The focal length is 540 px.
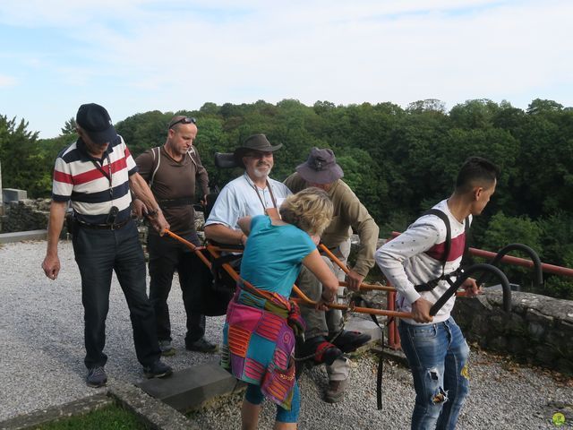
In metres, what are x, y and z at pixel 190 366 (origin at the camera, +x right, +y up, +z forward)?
(-0.74, -1.17, 4.16)

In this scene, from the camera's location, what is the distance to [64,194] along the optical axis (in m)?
3.44

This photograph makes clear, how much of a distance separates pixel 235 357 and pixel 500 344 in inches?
128

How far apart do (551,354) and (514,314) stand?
0.44 m

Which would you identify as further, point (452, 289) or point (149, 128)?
point (149, 128)

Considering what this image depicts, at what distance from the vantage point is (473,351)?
5.07 meters

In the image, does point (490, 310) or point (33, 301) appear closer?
point (490, 310)

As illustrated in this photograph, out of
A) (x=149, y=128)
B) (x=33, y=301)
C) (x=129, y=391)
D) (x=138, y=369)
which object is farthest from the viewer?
(x=149, y=128)

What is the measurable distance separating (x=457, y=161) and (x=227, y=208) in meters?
48.7

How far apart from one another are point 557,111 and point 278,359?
53.9 meters

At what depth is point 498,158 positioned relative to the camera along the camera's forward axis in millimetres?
46094

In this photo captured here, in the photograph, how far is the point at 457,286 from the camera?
2.51 meters

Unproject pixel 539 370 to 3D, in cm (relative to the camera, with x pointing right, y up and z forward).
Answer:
(219, -135, 466)

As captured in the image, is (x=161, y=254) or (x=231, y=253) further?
(x=161, y=254)

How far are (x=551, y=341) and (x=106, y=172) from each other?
3.89 metres

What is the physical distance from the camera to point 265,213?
355cm

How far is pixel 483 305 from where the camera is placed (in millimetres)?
5102

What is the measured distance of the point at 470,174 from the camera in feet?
8.73

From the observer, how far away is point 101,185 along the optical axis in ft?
11.6

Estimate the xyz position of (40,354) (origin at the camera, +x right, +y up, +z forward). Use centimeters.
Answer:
(-207, -117, 454)

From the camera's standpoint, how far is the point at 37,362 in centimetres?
434

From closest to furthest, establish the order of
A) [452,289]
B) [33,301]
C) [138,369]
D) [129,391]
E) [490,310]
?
[452,289] → [129,391] → [138,369] → [490,310] → [33,301]

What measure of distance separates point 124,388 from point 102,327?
0.52 metres
